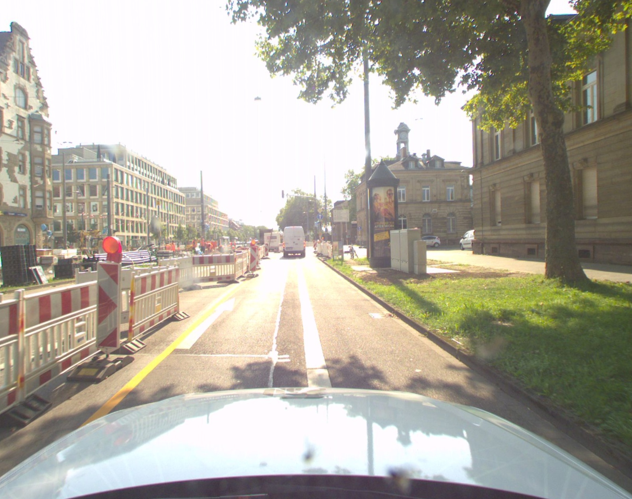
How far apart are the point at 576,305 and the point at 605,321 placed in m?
1.21

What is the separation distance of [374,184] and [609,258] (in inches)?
381

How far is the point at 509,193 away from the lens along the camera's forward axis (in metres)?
21.9

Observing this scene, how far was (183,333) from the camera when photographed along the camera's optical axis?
242 inches

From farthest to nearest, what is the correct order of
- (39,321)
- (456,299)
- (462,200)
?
(462,200) > (456,299) > (39,321)

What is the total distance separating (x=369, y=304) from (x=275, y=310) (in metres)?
2.33

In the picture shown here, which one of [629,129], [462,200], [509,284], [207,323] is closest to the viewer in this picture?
[207,323]

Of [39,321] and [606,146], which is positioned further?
[606,146]

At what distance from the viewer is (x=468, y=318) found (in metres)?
6.40

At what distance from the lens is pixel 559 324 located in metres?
5.88

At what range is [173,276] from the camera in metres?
7.11

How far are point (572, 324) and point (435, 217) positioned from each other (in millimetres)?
49712

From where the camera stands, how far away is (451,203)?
53638 mm

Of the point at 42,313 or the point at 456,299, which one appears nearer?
the point at 42,313

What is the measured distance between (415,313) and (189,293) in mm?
6638

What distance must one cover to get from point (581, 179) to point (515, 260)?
13.7 ft

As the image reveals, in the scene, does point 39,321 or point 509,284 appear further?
point 509,284

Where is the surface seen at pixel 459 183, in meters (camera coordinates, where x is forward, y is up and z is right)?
(53.85, 8.98, 19.30)

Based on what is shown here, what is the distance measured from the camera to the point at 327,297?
10.2 metres

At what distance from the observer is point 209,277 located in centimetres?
1316

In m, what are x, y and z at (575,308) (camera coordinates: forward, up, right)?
(6.77, -0.97, 4.30)

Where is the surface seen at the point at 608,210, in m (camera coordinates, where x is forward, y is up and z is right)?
(15.44, 1.47, 11.04)

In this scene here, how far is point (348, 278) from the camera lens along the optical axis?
47.8 ft
